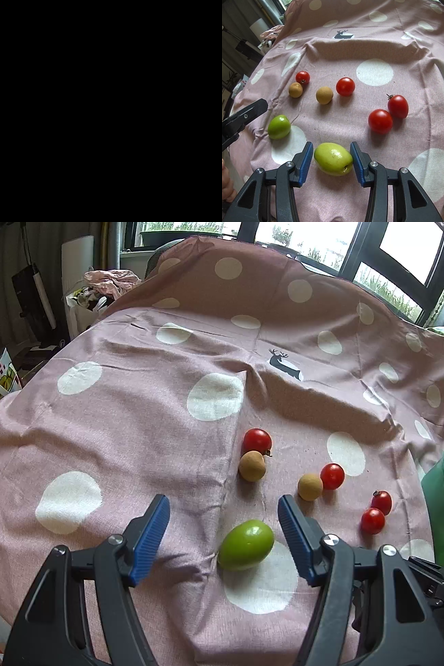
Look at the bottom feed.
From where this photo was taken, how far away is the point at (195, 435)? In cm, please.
19.0 cm
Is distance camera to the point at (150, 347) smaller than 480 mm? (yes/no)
yes
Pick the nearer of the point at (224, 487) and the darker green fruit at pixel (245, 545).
the darker green fruit at pixel (245, 545)
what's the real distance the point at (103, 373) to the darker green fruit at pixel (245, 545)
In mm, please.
261 mm
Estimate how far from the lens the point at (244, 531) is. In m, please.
0.136 m
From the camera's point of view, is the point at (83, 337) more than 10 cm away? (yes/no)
yes
